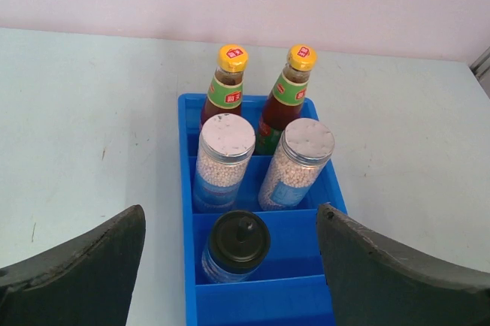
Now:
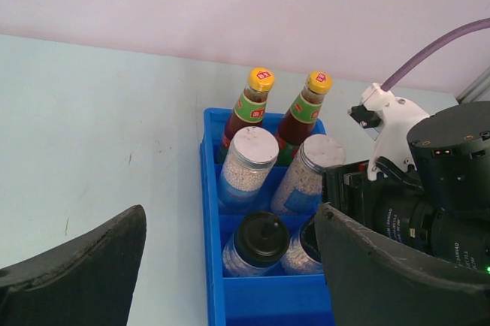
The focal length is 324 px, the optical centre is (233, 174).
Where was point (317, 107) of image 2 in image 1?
[302, 86]
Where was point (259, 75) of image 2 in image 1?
[229, 53]
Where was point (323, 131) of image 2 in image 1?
[314, 113]
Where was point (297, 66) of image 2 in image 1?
[290, 41]
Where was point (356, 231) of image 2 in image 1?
on the gripper
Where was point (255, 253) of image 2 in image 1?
[229, 259]
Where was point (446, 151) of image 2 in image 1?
moved
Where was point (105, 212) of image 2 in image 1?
[76, 214]
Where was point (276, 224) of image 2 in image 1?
[250, 227]
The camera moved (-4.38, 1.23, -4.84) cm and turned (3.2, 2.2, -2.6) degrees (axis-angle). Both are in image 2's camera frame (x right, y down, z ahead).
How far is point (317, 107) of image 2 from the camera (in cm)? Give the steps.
In image 1: (302, 86)
Lens distortion: small
With the camera's turn undone = (302, 86) rotated by (-3.2, -2.2, 2.6) degrees = (292, 109)
Disparity in x = 292 − 317 = -25 px
Pixels from centre = 292 − 233 = 59 px
Depth = (focal length × move right − pixels from centre × move ahead) ÷ disparity = (324 × (-4.38) − 59 × (-4.84)) ÷ (-25) = (-1419.12 − (-285.56)) ÷ (-25) = -1133.56 ÷ (-25) = 45.3 cm
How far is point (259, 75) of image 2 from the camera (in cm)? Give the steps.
In image 1: (229, 53)
Lens distortion: small
With the camera's turn undone = (229, 53) rotated by (-3.2, -2.2, 2.6) degrees = (222, 73)
Disparity in x = 222 − 259 = -37 px
Pixels from centre = 222 − 233 = -11 px
Depth = (focal length × move right − pixels from centre × move ahead) ÷ disparity = (324 × (-4.38) − (-11) × (-4.84)) ÷ (-37) = (-1419.12 − 53.24) ÷ (-37) = -1472.36 ÷ (-37) = 39.8 cm
